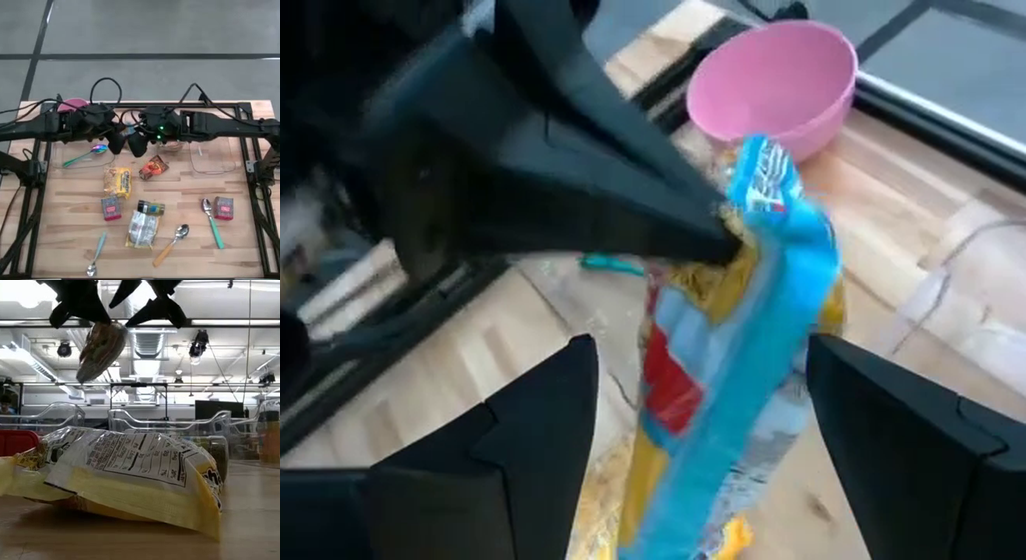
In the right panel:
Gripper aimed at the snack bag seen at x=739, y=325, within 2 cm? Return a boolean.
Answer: True
